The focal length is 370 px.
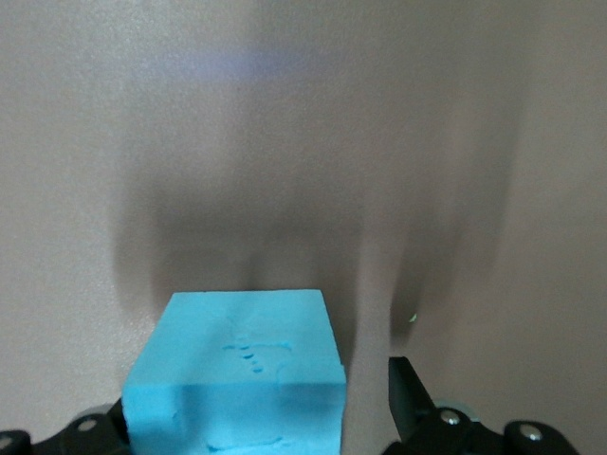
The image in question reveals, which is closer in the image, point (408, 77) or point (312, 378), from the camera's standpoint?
point (312, 378)

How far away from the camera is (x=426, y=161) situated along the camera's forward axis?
0.499ft

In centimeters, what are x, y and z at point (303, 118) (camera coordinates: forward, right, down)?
(14.1, -0.1, -4.3)

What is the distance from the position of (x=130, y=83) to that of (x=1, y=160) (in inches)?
2.10

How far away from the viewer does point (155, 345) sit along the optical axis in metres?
0.11

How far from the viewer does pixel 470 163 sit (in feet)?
0.51

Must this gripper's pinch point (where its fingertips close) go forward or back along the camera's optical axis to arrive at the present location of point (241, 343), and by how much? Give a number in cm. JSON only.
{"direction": "back", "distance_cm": 4.9}

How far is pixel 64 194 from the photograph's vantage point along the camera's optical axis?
13.5 centimetres

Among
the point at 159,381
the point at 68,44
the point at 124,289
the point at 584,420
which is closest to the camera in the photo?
the point at 159,381

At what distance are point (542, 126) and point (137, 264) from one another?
0.18 metres

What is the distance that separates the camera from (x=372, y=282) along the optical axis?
0.536 ft

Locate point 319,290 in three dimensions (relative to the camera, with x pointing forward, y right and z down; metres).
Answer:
(0.154, 0.006, 0.026)

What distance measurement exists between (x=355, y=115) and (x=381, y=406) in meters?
0.14

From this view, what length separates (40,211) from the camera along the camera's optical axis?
13.5 cm

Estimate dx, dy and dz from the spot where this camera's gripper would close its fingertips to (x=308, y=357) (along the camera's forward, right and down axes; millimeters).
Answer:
(-56, 12, -22)

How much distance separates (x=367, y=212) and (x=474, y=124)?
0.06m

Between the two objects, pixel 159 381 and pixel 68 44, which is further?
pixel 68 44

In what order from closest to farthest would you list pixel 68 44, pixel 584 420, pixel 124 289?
1. pixel 68 44
2. pixel 124 289
3. pixel 584 420

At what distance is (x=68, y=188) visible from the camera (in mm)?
135

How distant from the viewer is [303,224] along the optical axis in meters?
0.15

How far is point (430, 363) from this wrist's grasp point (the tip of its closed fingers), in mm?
74

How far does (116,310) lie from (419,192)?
0.14 meters

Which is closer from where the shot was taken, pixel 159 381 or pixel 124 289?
pixel 159 381

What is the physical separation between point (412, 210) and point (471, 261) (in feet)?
0.13

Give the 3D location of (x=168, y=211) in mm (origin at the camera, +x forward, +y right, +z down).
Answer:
(143, -53, -7)

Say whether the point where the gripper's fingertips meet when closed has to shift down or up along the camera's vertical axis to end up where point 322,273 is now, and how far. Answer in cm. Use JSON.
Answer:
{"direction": "up", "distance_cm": 4.1}

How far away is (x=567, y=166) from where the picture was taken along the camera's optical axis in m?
0.16
